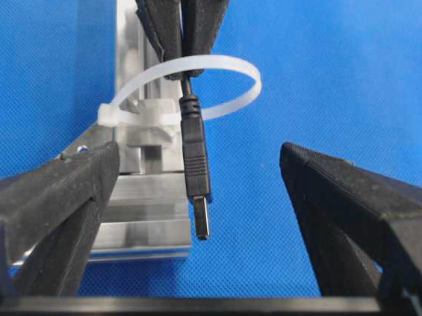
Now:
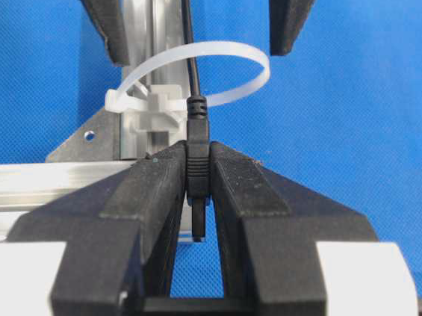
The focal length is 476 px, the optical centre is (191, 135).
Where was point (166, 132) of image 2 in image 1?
[160, 146]
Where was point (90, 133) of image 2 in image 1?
[82, 147]
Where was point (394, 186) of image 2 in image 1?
hidden
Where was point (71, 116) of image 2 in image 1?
[64, 132]
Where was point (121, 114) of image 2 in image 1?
[114, 129]
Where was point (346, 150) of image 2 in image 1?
hidden
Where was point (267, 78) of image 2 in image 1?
[259, 91]
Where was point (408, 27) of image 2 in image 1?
[399, 40]
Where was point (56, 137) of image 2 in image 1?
[50, 152]
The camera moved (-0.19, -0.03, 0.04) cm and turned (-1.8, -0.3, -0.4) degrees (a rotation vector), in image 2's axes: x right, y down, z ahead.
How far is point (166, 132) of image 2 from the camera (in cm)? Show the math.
In image 1: (160, 146)
Lens distortion: small
Without the rotation = (160, 146) rotated by (1.8, 0.3, 0.4) degrees = (162, 131)
Disparity in x = 162 - 166 = -4 px, too small to triangulate
Depth by eye ≈ 18.8 cm
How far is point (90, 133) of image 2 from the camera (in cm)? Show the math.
In image 1: (82, 147)
Lens distortion: small
Without the rotation = (82, 147) rotated by (1.8, 0.3, 0.4) degrees = (85, 131)
Disparity in x = 85 - 90 = -5 px, too small to triangulate
Depth by eye ≈ 19.2 cm
